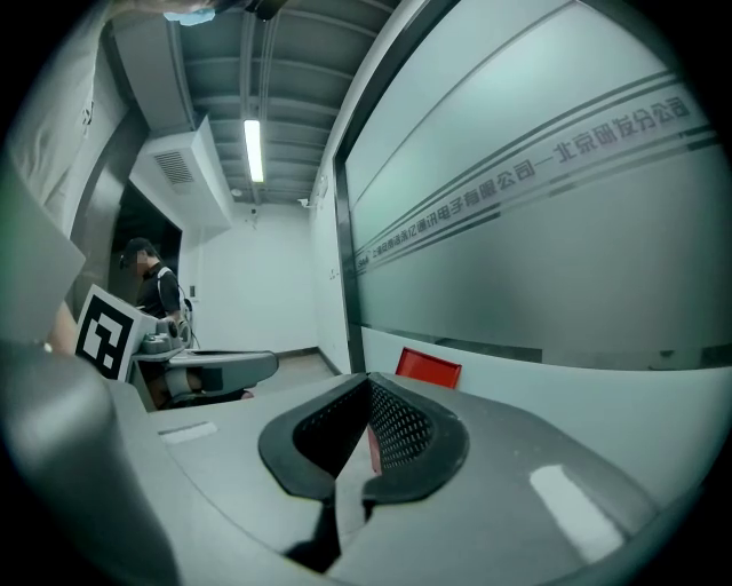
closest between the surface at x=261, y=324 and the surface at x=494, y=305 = the surface at x=494, y=305
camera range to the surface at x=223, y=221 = 9.1 ft
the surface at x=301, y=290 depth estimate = 11.4 ft
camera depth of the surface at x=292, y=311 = 11.0 ft
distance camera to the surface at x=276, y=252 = 11.1 ft
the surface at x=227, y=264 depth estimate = 9.8 ft
